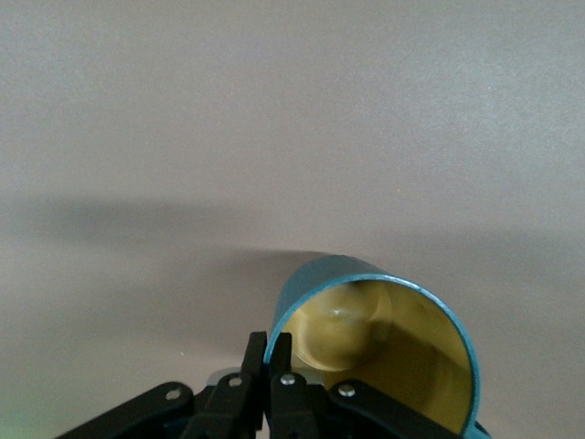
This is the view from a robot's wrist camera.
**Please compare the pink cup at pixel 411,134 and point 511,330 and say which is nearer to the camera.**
I don't see a pink cup.

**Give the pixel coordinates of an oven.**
I don't see any oven in this image.

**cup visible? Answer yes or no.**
yes

